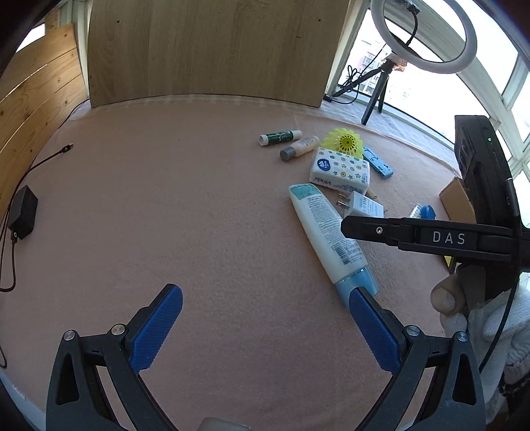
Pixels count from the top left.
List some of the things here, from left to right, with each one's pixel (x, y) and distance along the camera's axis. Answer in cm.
green glue stick: [265, 140]; 26.6 cm
clear bottle with gray cap: [299, 147]; 26.3 cm
white tissue pack: [331, 169]; 23.3 cm
white tube with blue cap: [342, 258]; 17.6 cm
yellow spiky ball: [347, 142]; 25.9 cm
black tripod: [379, 92]; 35.5 cm

